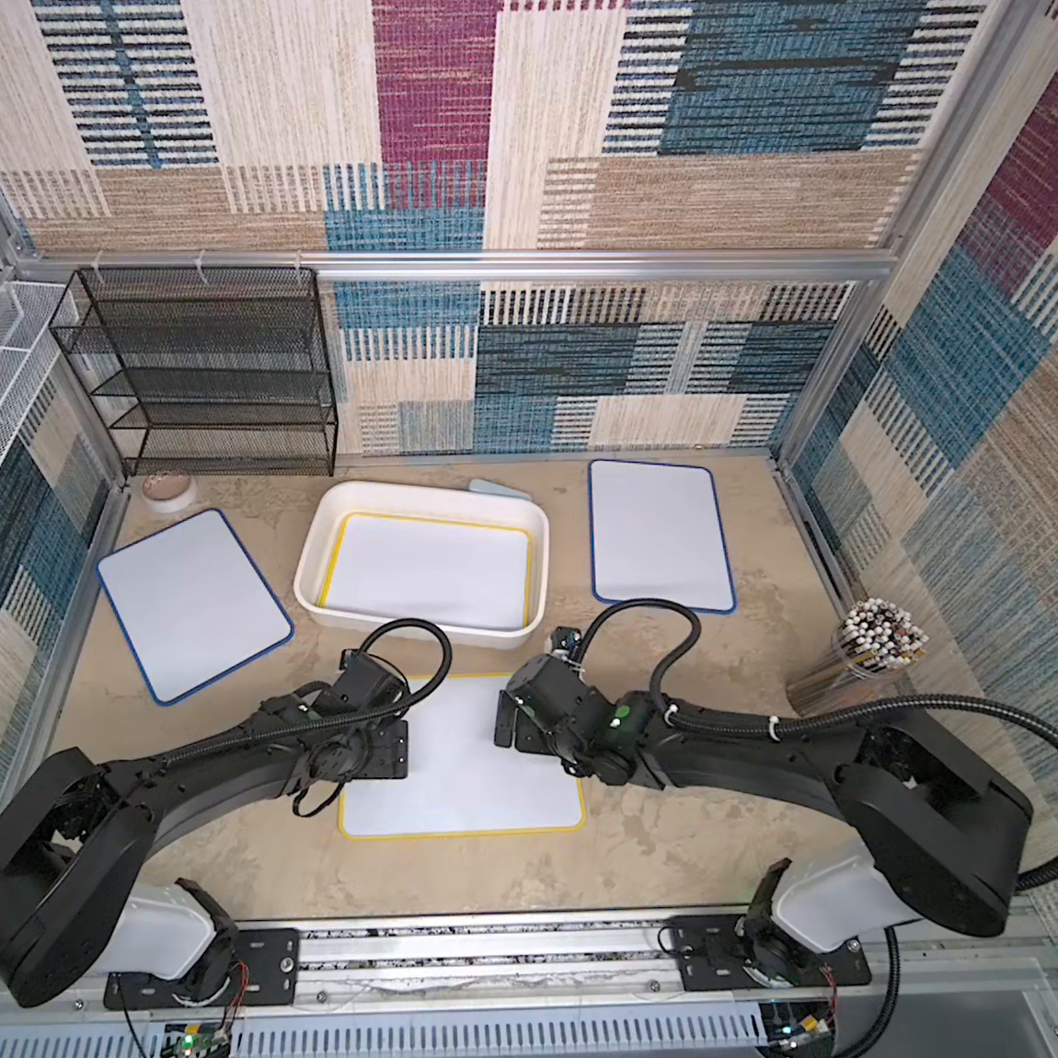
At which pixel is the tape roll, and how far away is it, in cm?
(167, 491), 118.6 cm
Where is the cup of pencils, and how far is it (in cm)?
(868, 634), 79.4 cm
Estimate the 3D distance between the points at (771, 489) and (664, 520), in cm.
21.4
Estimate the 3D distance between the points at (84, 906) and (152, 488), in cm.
87.2
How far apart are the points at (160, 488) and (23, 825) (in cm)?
81.9
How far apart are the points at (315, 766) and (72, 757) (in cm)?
21.7
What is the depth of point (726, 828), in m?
0.840
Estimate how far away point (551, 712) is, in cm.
70.0
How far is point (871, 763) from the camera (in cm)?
48.6
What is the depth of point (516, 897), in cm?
79.8
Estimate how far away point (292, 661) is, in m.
0.990
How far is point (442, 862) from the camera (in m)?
0.822
